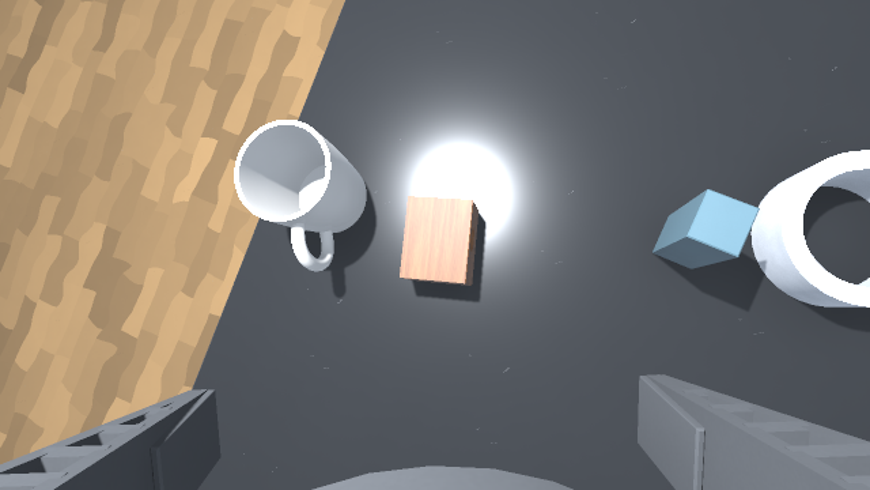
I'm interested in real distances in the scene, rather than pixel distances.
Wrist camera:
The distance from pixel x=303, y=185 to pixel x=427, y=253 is 5.5 inches.
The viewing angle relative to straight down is 13°.
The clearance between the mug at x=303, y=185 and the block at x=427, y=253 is 1.7 inches.
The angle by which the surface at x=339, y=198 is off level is 88°.
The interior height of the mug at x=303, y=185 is 3.4 inches.
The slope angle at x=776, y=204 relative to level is 90°.
